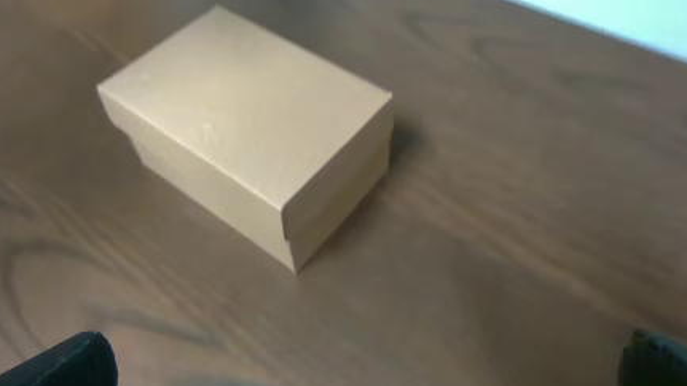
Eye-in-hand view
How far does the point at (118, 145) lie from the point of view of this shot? 512 millimetres
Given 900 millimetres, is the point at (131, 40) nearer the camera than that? yes
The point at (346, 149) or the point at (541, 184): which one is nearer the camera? the point at (346, 149)
